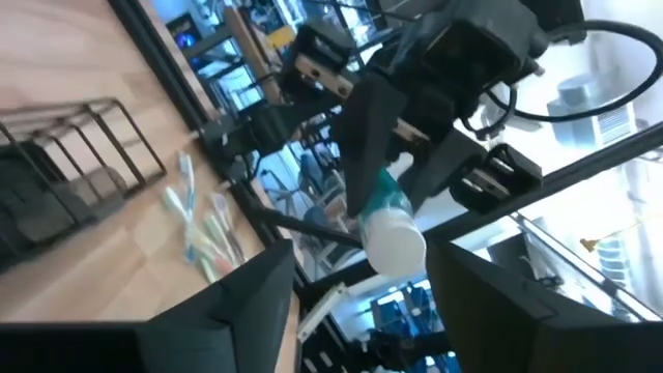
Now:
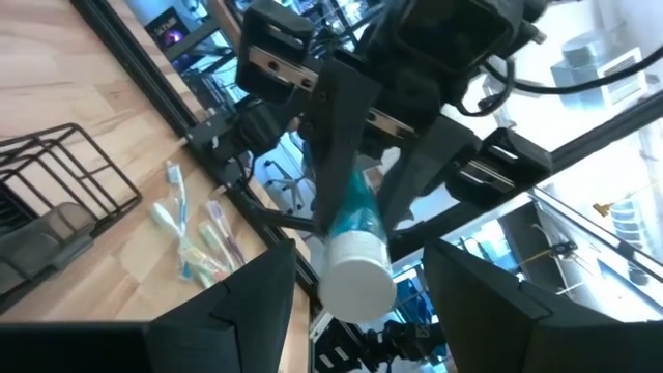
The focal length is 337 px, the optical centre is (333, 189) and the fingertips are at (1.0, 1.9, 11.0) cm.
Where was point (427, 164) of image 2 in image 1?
[441, 167]
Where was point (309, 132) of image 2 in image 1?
[338, 132]
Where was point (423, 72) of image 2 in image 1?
[443, 90]
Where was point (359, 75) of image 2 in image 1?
[392, 87]
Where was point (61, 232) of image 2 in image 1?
[86, 198]
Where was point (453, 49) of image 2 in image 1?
[469, 74]
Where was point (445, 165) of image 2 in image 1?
[456, 169]
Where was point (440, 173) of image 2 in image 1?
[451, 176]
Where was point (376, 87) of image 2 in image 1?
[405, 99]
